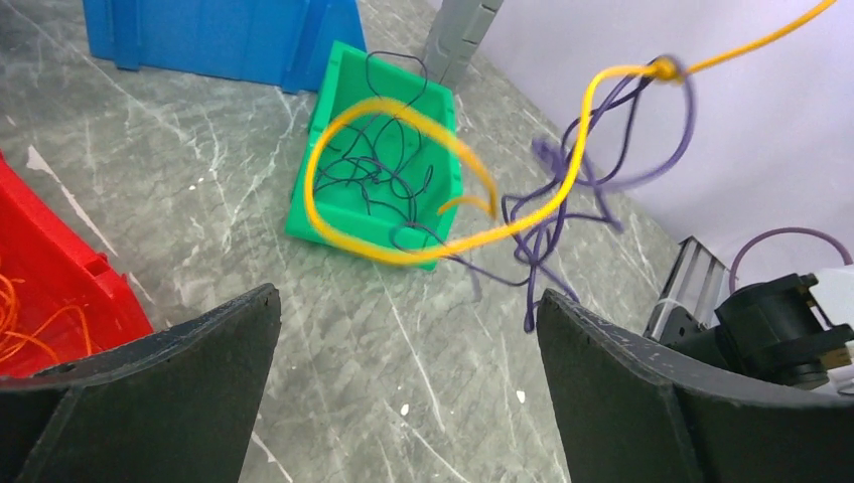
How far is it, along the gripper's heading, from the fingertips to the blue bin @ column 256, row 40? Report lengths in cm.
Depth-wise, along the approach, the blue bin @ column 256, row 40 lies in front of the fingers by 29.8 cm.
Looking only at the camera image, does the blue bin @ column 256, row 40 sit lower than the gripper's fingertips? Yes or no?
No.
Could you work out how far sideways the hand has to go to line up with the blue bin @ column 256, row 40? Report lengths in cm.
I need to move sideways to line up with the blue bin @ column 256, row 40, and the move is 14.7 cm to the left.
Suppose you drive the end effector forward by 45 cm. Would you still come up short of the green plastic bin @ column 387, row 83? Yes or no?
no
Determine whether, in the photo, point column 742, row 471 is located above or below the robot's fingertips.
In the photo, point column 742, row 471 is below the robot's fingertips.
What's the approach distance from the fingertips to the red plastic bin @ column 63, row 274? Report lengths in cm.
For the fingertips to be even with the red plastic bin @ column 63, row 274, the arm must advance 3.4 cm.
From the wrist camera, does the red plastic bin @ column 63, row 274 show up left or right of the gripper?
The red plastic bin @ column 63, row 274 lies to the gripper's left.
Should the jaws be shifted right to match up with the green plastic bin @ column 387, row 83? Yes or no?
no
